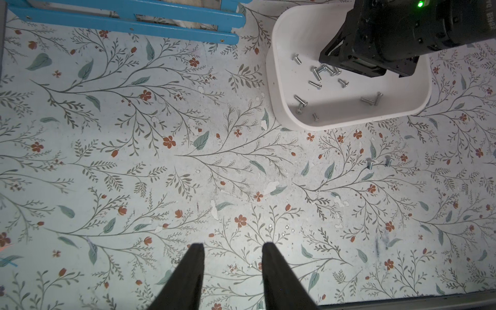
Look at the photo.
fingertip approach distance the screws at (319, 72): 27 centimetres
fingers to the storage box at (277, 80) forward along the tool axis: 19 centimetres
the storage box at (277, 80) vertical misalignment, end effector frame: Up 6 centimetres
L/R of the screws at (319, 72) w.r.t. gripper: Right
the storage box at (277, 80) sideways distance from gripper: Right 5 centimetres
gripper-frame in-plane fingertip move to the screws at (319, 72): Right 15 centimetres; up 7 centimetres
